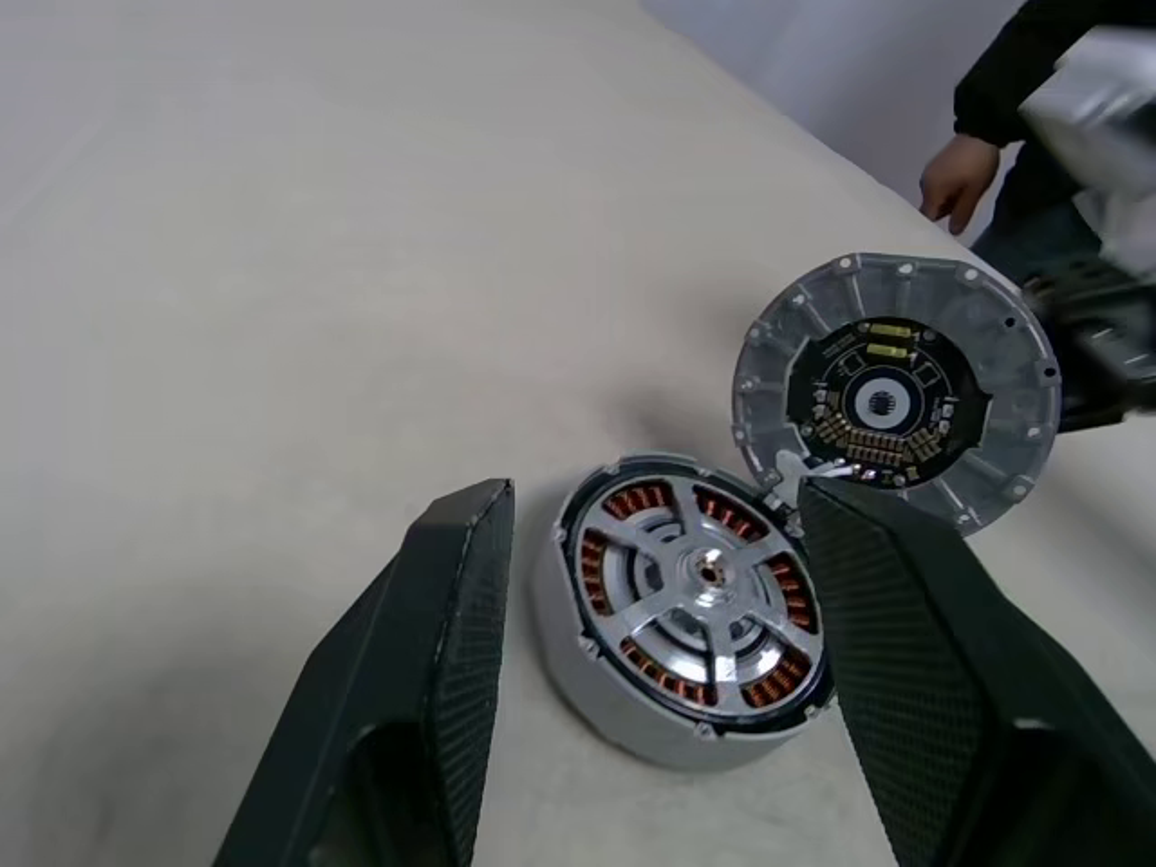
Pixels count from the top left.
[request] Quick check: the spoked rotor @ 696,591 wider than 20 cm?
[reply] no
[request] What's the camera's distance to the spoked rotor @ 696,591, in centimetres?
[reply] 18.4 cm
